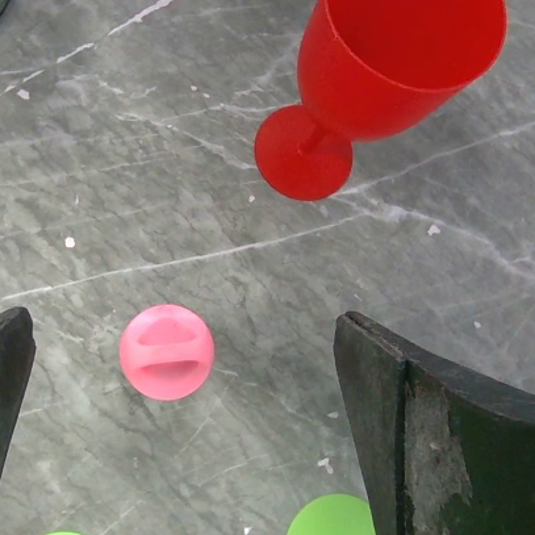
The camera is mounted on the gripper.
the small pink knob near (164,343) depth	0.218 metres
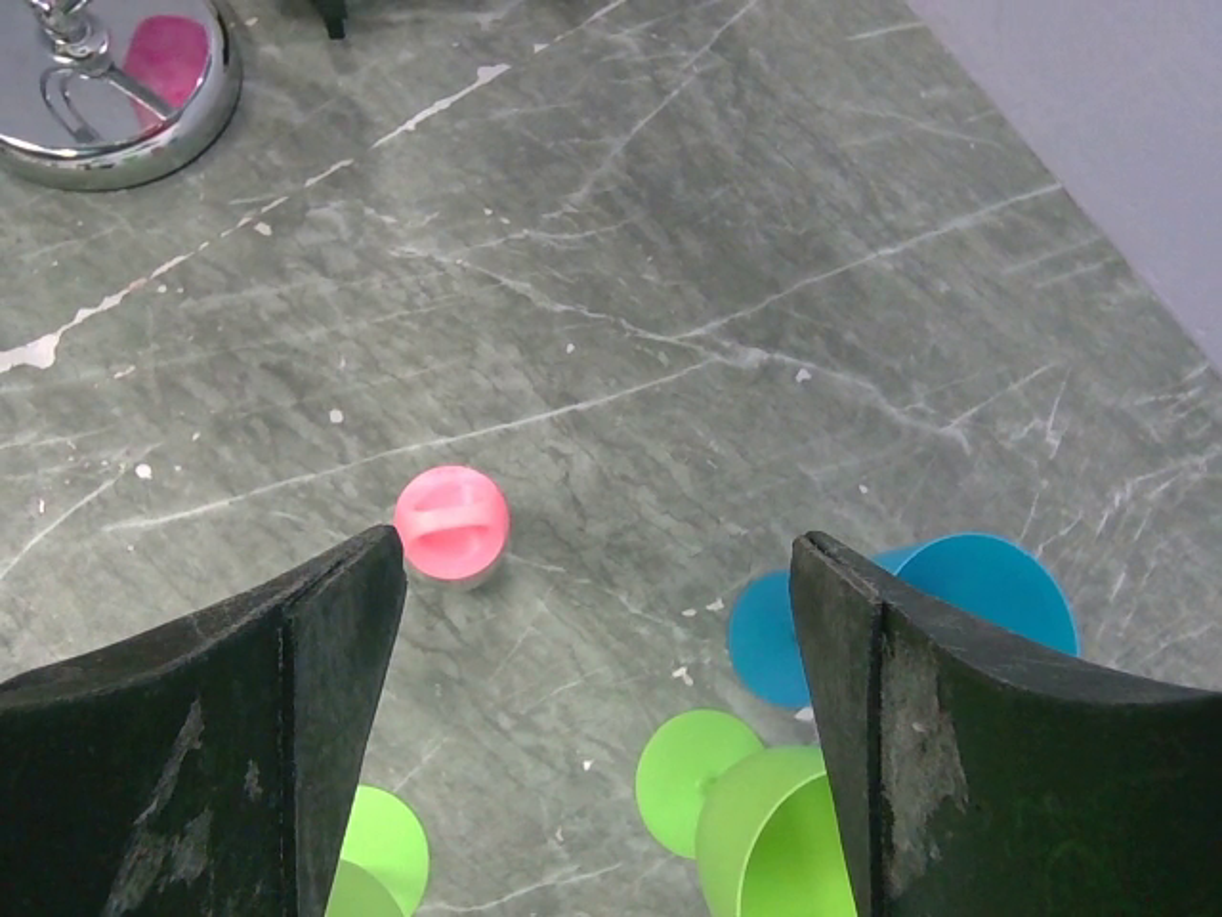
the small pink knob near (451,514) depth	0.266 metres
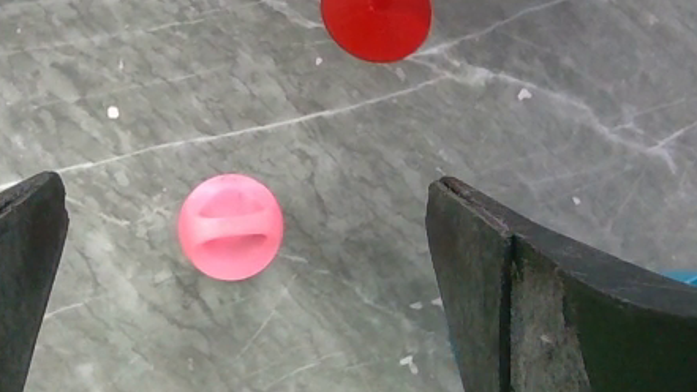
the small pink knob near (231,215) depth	0.237 metres
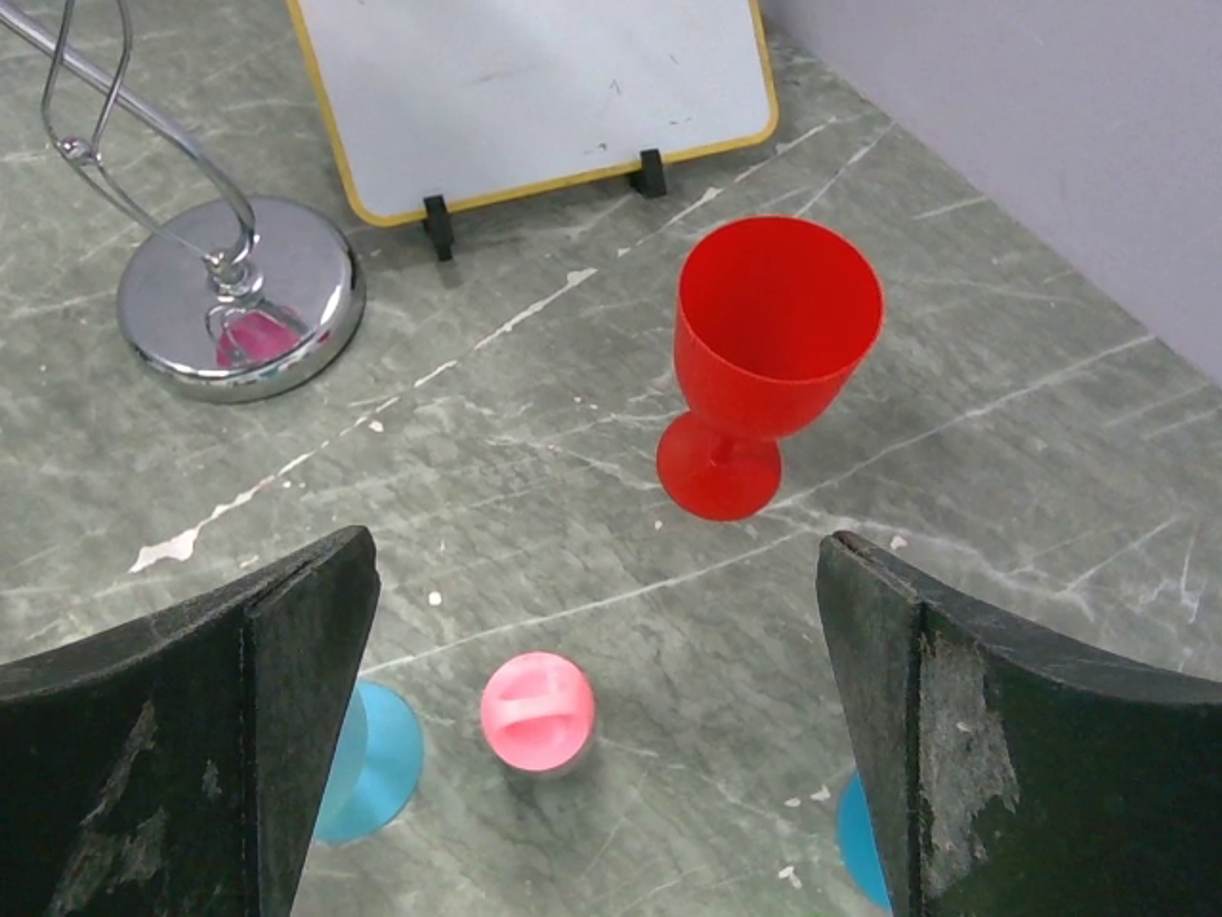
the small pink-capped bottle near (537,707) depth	0.265 metres
